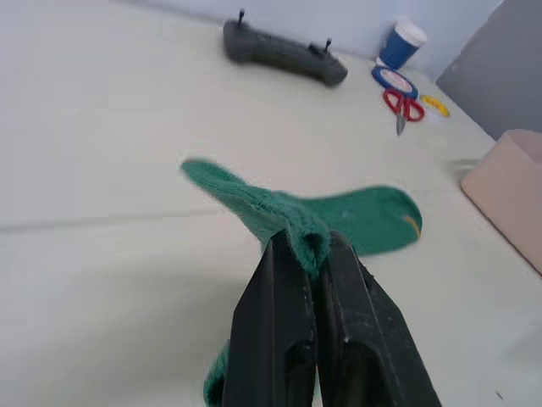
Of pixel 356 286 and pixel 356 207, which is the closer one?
pixel 356 286

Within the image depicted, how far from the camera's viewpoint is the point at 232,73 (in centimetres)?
50.2

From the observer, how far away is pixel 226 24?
19.62 inches

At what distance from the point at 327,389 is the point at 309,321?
15 mm

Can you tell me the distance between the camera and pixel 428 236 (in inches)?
16.66

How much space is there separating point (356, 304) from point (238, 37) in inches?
19.31

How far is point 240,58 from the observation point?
19.63 inches

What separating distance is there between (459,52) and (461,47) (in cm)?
1.6

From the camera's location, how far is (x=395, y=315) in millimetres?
64

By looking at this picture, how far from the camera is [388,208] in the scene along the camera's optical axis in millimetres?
404

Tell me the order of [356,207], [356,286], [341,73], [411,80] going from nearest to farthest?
[356,286], [356,207], [341,73], [411,80]

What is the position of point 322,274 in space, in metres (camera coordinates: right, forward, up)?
(0.011, 0.069, -0.015)

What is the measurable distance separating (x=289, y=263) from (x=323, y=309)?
11mm

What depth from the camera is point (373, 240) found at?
365 mm

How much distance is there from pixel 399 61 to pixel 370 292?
2.557ft

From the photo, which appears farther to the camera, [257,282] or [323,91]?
[323,91]

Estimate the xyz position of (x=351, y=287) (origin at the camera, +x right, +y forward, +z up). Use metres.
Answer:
(0.016, 0.065, -0.017)

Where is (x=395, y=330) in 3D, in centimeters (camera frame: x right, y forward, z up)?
(2.3, 6.1, -2.4)

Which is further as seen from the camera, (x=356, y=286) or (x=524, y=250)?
(x=524, y=250)

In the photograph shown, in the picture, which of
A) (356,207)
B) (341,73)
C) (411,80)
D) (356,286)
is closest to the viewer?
(356,286)

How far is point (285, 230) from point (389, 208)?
0.355 meters

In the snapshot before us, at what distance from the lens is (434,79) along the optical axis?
0.931 m

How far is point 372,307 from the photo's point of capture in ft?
0.206
